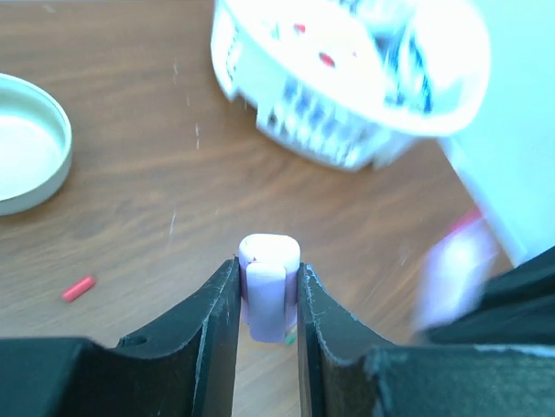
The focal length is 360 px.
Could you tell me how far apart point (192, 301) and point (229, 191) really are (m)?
approx 0.380 m

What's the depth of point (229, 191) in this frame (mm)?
It's about 474 mm away.

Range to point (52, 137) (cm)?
40.4 cm from the camera.

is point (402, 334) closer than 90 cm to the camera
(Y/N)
Y

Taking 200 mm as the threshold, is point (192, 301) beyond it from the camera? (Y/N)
N

